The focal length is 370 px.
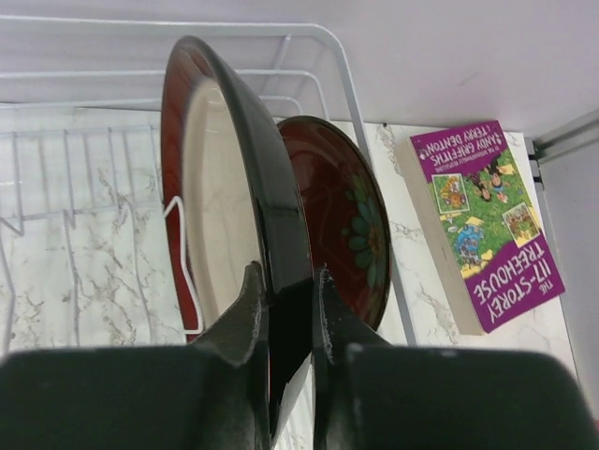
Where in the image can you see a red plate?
(346, 216)

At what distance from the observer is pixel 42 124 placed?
282 mm

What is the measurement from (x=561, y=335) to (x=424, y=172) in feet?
0.801

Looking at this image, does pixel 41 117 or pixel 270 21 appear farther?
pixel 41 117

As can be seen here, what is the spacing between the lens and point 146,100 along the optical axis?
0.291 metres

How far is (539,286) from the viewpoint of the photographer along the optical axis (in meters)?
0.370

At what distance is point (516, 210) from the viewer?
0.382 meters

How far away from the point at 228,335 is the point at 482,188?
36.1 cm

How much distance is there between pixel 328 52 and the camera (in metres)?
0.262

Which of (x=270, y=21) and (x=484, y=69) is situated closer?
(x=270, y=21)

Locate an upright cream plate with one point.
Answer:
(225, 187)

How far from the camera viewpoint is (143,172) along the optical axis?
0.298m

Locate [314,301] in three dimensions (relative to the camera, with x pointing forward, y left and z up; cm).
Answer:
(10.7, -0.5, -2.2)

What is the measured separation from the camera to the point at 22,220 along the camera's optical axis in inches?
10.44

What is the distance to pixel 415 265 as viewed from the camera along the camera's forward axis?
359 millimetres

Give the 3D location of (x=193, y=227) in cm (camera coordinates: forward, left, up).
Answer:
(23.0, 6.6, -0.1)

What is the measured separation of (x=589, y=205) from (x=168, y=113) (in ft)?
1.593

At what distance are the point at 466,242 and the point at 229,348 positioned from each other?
0.328 meters

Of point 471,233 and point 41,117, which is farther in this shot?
point 471,233
